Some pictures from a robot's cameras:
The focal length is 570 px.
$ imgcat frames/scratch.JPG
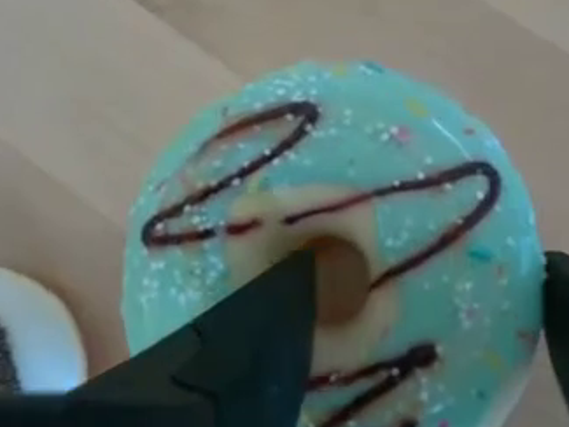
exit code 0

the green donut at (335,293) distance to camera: 9.5 cm
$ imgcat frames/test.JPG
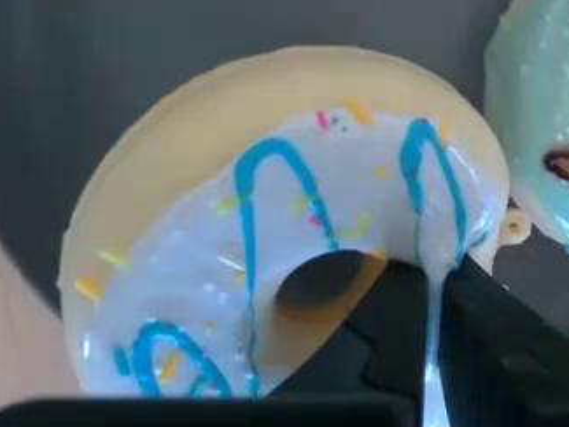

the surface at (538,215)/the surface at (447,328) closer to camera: The surface at (447,328)
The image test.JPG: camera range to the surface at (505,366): 6.5 cm
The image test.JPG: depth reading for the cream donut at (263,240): 9.2 cm
